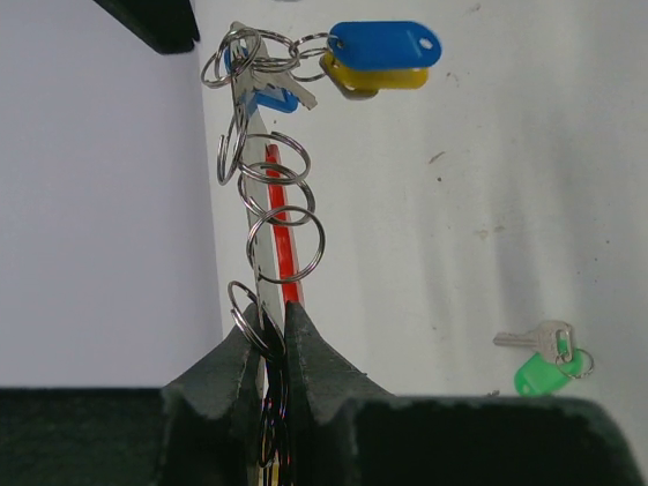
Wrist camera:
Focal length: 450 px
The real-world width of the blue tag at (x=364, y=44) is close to 0.017 m.
